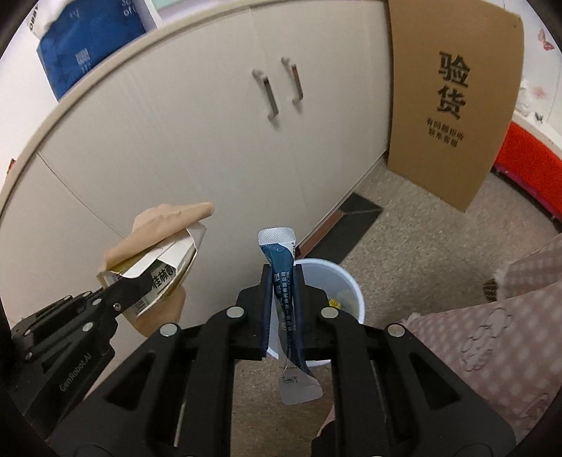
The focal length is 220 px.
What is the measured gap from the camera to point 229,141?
1.144ft

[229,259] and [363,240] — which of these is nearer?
[229,259]

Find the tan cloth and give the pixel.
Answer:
(164, 218)

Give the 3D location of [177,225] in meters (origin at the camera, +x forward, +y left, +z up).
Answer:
(0.119, 0.063, -0.006)

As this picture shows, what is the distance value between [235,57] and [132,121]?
0.180 m

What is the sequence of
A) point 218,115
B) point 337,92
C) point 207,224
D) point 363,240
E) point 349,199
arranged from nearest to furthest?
1. point 218,115
2. point 207,224
3. point 337,92
4. point 363,240
5. point 349,199

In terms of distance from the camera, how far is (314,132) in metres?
0.485

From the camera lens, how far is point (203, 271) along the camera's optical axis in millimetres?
469

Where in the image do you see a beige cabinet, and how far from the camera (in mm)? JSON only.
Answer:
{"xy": [210, 148], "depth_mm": 329}

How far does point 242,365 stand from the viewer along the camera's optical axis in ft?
1.943

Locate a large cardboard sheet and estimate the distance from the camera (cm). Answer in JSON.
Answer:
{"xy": [453, 105], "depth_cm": 45.3}

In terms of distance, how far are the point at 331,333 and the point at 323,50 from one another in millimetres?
497

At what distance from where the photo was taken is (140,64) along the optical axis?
0.178 meters

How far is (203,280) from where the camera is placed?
0.484m

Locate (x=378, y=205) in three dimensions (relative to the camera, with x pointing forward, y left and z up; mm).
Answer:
(812, -385, 46)

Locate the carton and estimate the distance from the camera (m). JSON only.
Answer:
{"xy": [158, 277], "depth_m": 0.110}

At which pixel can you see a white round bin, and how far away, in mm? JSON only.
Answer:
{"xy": [347, 285], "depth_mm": 443}

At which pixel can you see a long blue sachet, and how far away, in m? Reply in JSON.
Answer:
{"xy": [281, 253], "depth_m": 0.116}

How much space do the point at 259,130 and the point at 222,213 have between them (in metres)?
0.176

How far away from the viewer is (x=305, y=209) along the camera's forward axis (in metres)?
0.643

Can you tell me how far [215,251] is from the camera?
465mm

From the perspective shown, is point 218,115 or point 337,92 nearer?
point 218,115

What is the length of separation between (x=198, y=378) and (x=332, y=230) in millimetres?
793
